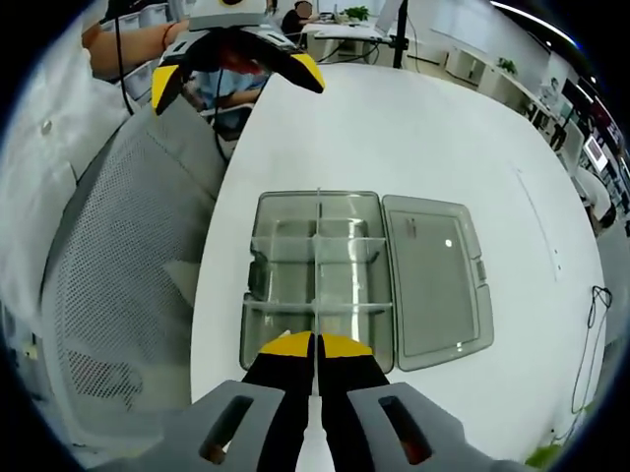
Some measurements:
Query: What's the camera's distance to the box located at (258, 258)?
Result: approx. 17.5 centimetres
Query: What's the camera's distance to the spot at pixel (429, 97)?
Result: approx. 38.7 centimetres
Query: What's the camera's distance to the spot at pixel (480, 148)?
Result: approx. 29.6 centimetres
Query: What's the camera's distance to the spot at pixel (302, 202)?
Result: approx. 20.4 centimetres
